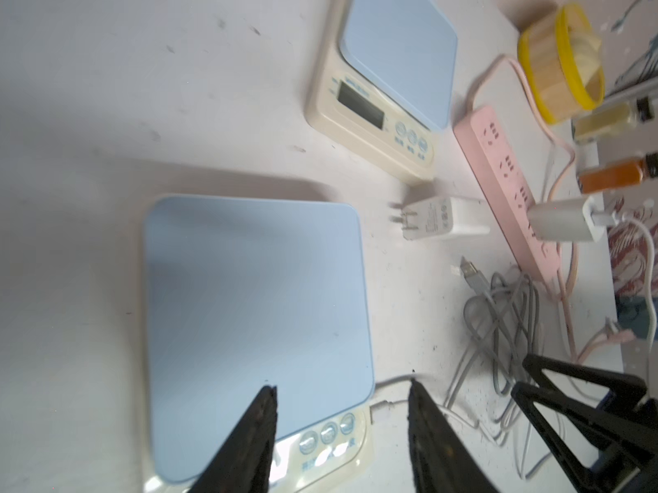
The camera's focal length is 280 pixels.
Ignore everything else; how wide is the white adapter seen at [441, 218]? Approximately 32 millimetres
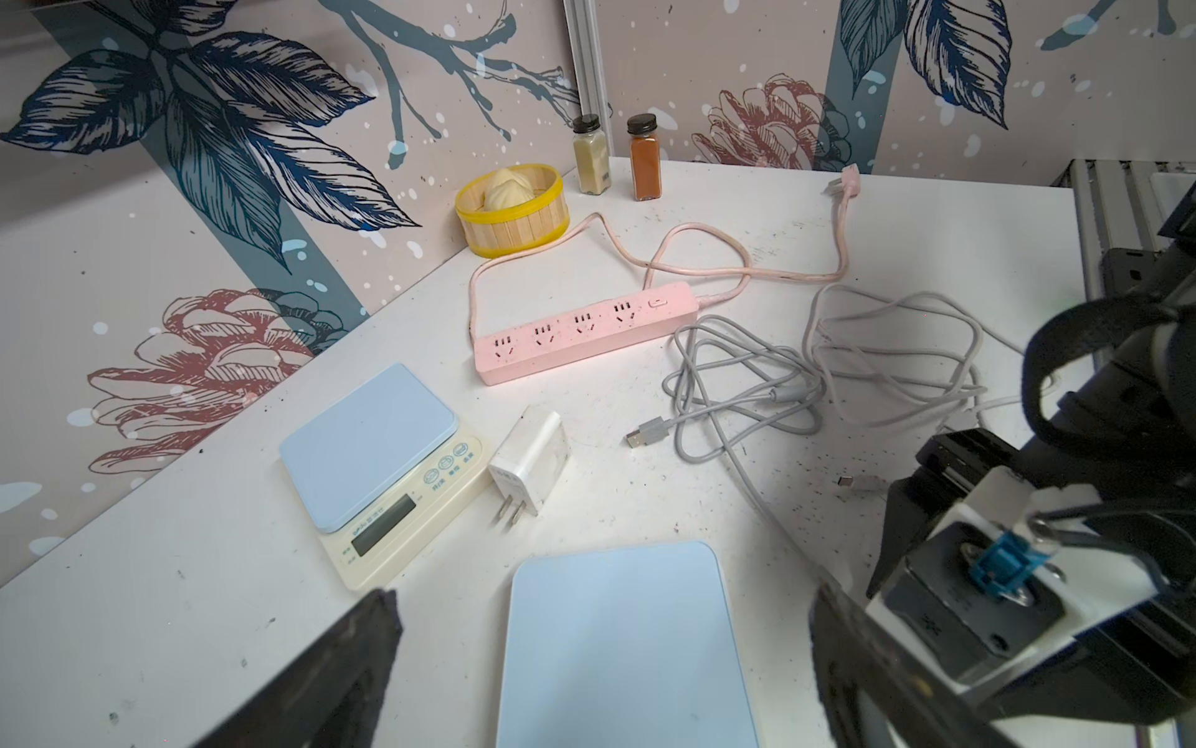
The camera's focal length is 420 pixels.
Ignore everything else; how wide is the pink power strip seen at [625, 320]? Approximately 48 millimetres
